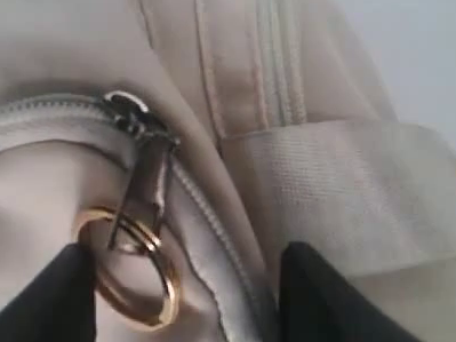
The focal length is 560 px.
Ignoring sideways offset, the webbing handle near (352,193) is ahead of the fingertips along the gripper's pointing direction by 0.8 in.
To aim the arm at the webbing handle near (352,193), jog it 1.6 in right and 0.4 in up.
